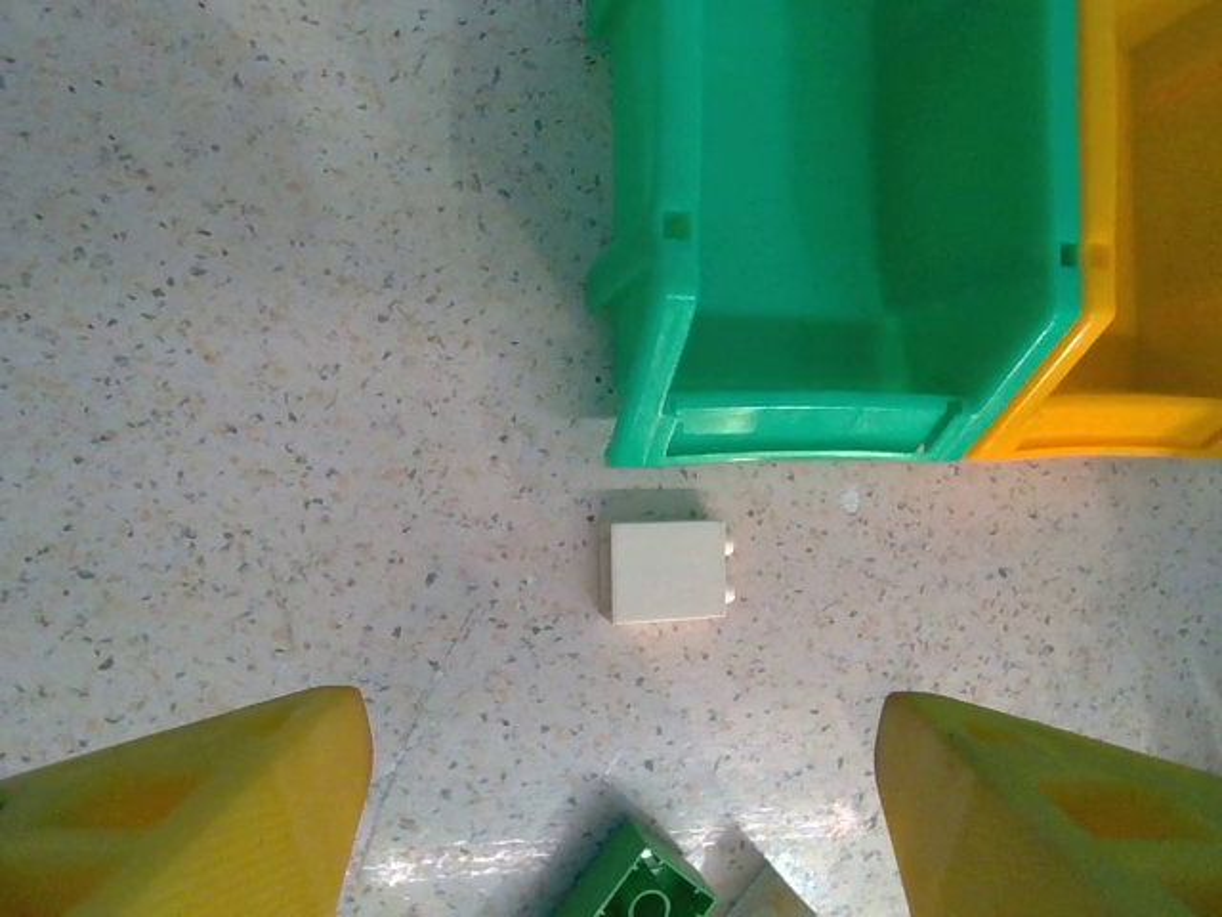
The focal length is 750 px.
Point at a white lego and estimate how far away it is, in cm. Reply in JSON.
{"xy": [663, 568], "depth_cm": 23.5}
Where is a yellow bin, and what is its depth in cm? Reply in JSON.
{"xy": [1148, 104], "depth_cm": 29.4}
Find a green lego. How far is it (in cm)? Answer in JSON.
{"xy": [638, 877], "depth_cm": 23.0}
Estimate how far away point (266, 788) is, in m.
0.068
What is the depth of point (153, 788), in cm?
7.0
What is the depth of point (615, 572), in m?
0.231
